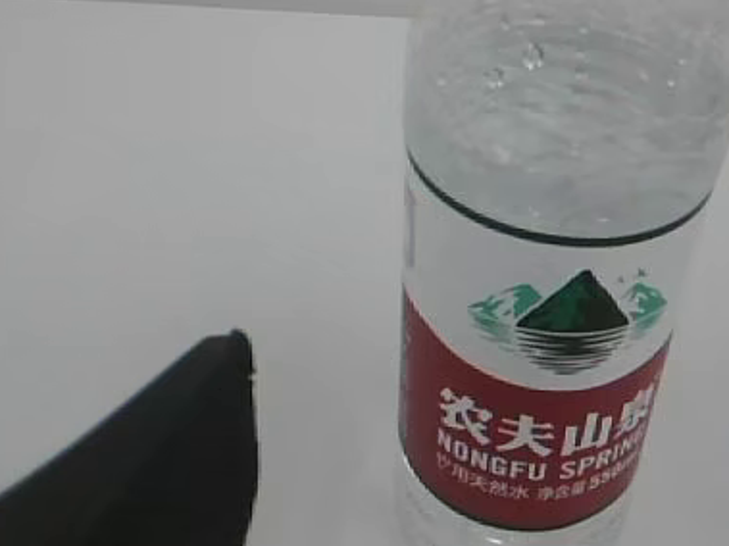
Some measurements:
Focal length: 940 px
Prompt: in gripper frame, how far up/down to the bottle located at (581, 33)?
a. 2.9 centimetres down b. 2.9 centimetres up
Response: b.

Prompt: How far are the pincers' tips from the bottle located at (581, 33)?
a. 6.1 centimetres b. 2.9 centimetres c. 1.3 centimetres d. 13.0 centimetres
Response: a.

